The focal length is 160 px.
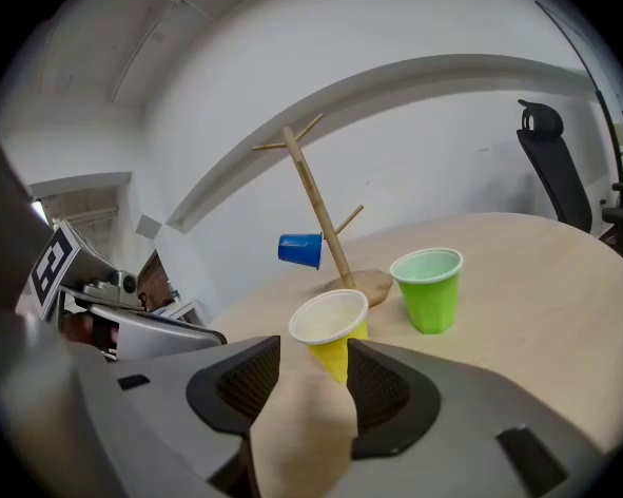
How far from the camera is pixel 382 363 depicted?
0.196 ft

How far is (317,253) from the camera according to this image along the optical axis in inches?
10.46

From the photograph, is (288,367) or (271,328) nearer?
(288,367)

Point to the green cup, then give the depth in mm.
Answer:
(430, 289), 113 mm

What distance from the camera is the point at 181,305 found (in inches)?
41.16

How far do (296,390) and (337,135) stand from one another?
0.971 metres

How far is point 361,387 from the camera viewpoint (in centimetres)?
7.3

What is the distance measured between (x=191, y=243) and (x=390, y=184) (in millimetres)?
1660

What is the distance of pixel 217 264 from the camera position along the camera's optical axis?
4.090 feet

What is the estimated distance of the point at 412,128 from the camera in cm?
60.8

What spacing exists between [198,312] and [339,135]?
1601mm

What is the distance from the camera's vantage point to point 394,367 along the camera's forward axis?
54mm

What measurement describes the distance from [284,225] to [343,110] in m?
0.730

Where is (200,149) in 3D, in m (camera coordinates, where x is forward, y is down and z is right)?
(0.844, -0.666, -0.734)

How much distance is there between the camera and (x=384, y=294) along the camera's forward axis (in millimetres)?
235

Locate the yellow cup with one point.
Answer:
[330,327]

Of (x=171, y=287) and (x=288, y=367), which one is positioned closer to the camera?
(x=288, y=367)

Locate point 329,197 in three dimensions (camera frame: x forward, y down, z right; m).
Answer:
(0.838, -0.277, 0.096)

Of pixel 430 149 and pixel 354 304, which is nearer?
pixel 354 304
